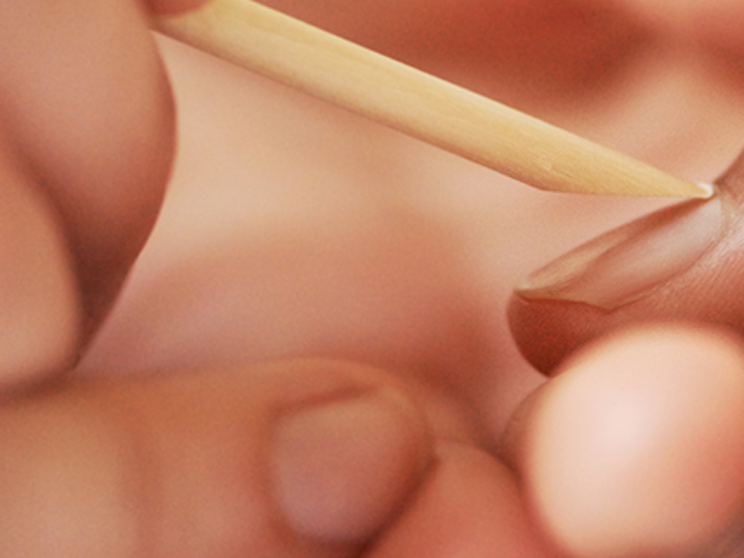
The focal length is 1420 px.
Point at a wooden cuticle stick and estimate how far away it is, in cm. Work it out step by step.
Position in the image: (414, 103)
Opposite edges: (172, 18), (708, 195)
Apparent size = √((708 − 172)² + (195 − 18)²) = 564 px
Real size ≈ 3.5 cm
Distance from the camera = focal length × real size / apparent size = 1420 × 3.5 / 564 = 8.8 cm
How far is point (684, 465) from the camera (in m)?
0.075
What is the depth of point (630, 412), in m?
0.077
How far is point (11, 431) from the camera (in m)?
0.080
